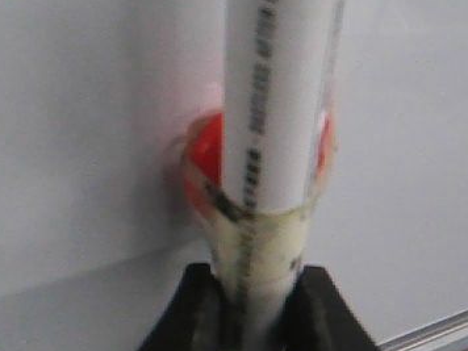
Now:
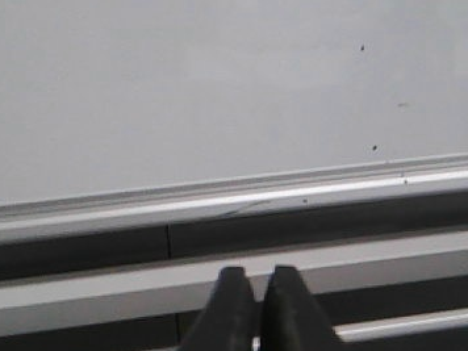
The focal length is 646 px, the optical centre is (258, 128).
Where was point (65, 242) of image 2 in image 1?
out of view
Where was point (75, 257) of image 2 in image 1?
out of view
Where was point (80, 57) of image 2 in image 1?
out of view
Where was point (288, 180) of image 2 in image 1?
out of view
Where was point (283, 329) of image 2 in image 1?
on the gripper
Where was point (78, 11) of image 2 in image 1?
out of view
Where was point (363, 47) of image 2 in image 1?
out of view
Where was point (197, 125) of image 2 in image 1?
out of view
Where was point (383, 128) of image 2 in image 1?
out of view
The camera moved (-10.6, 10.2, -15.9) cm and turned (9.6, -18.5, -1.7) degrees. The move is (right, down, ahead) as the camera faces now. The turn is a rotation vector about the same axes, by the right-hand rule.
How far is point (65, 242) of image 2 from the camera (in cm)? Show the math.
In image 1: out of view, so can't triangulate
Estimated depth ~ 30.5 cm
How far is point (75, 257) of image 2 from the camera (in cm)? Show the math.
In image 1: out of view, so can't triangulate
Estimated depth ~ 31.3 cm
